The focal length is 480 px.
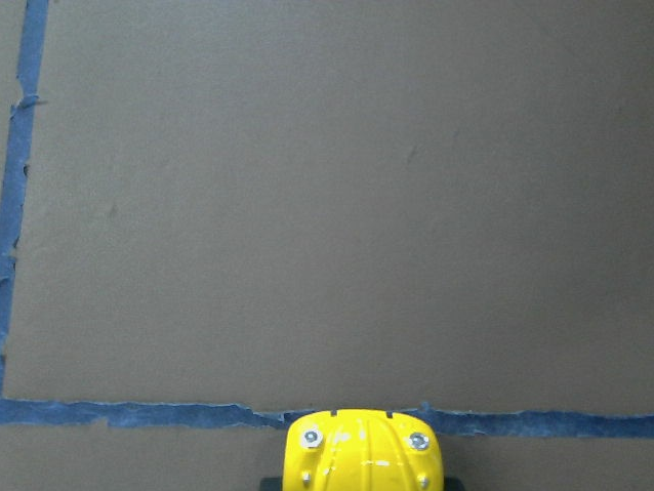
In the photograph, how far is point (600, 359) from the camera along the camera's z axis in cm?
18.6

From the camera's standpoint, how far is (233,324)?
0.621 feet

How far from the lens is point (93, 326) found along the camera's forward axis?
18.9 cm

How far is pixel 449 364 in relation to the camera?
0.611 feet

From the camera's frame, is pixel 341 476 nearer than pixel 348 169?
Yes

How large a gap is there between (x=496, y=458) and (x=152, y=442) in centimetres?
13.1

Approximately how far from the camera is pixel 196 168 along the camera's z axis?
20.1 centimetres

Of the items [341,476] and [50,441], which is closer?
[341,476]

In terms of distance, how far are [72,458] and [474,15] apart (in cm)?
24.8

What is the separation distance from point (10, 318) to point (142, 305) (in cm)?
5.3

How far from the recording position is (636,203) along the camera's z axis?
0.650ft

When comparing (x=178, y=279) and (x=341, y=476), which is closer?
(x=341, y=476)

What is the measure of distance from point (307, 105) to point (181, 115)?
5.4cm

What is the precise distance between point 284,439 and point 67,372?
8.9cm

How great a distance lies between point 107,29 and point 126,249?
0.10 meters

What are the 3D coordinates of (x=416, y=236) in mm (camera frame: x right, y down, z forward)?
(37, -4, 196)

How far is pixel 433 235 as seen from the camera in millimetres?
196

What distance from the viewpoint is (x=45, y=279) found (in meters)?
0.19

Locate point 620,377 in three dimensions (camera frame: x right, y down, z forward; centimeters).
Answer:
(11.5, 5.2, 18.5)

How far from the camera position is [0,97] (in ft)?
0.68

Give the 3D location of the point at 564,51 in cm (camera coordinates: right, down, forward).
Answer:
(10.5, -8.6, 21.1)
